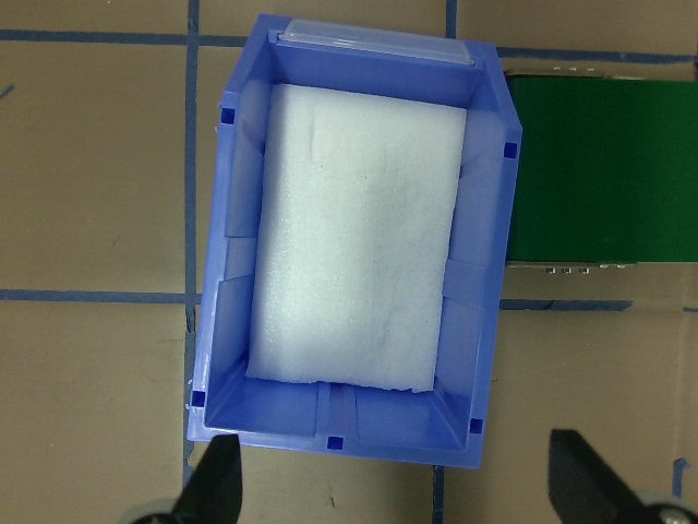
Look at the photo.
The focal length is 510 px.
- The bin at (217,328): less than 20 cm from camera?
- No
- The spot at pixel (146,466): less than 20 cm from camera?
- No
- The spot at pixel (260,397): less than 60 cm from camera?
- Yes
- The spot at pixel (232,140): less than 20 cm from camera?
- No
